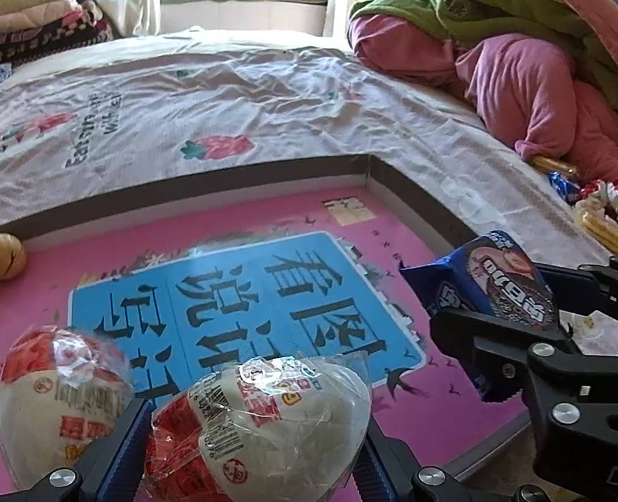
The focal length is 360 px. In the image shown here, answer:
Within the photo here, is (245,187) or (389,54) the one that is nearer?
(245,187)

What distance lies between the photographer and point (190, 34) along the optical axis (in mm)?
1238

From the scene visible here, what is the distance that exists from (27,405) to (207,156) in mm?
282

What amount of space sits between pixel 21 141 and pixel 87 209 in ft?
0.855

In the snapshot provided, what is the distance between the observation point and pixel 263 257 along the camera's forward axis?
0.216 metres

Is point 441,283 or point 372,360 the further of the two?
point 372,360

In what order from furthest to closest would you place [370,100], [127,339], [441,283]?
[370,100]
[127,339]
[441,283]

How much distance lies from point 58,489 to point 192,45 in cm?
118.4

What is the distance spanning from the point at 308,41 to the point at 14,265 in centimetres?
122.0

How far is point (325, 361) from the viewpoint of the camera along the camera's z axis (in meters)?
0.098

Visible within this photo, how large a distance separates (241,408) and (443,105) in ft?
2.357

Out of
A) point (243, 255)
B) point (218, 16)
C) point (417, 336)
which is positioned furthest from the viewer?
point (218, 16)

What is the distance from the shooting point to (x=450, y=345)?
0.406ft

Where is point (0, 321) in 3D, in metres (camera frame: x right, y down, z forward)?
(-0.176, 0.033, 0.150)

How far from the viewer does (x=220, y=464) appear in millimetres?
70

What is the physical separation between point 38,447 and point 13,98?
0.739 meters

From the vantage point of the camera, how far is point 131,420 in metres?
0.086

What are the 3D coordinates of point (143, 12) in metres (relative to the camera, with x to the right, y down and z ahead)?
(-0.964, -1.620, 1.817)

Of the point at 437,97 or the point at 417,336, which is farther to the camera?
the point at 437,97

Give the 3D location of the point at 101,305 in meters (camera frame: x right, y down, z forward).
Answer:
(-0.111, 0.027, 0.171)

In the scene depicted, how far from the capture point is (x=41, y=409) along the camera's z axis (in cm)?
8.1

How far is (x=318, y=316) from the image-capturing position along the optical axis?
0.602ft

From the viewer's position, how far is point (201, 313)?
0.575ft
